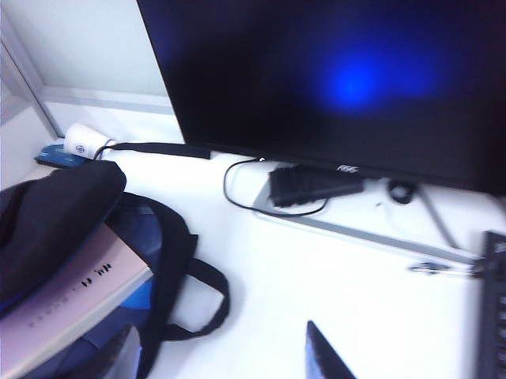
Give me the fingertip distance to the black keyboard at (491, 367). The separation between the fingertips and the black keyboard measures 384 millimetres.
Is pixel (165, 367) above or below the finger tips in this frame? In the frame, pixel (165, 367) is below the finger tips.
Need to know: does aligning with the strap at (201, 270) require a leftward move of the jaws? Yes
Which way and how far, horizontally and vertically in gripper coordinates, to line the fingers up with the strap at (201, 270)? The in-plane displacement from the gripper axis to the strap at (201, 270) amounts to 73 millimetres to the left and 264 millimetres down.
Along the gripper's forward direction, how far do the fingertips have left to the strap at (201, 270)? The forward offset of the strap at (201, 270) from the gripper's fingertips along the approach axis is 290 millimetres.
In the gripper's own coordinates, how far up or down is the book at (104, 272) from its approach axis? The up/down move of the end effector in its own frame that lines it up with the book at (104, 272) is 263 millimetres down.
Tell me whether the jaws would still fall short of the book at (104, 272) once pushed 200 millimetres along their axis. Yes
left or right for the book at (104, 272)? With the gripper as reference, the book at (104, 272) sits to the left.
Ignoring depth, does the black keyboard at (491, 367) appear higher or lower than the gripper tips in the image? In the image, the black keyboard at (491, 367) appears lower than the gripper tips.
